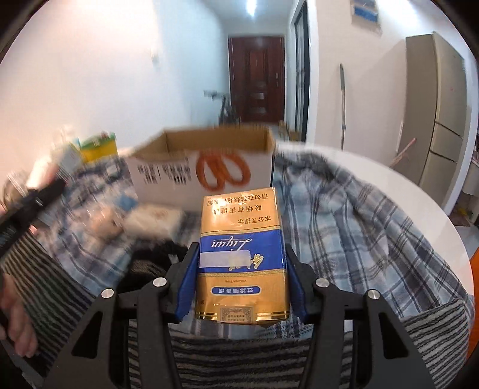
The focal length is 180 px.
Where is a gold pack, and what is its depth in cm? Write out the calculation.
Position in the image: (241, 260)
Edges: (198, 261), (285, 254)
Size in the image = √((285 - 198)² + (261 - 254)²) = 87 px
True size ≈ 4.9 cm
Distance = focal length · true size / size in the image = 180 · 4.9 / 87 = 10.1 cm
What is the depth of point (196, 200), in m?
0.252
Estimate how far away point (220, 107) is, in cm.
296.2
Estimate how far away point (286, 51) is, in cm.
277.9
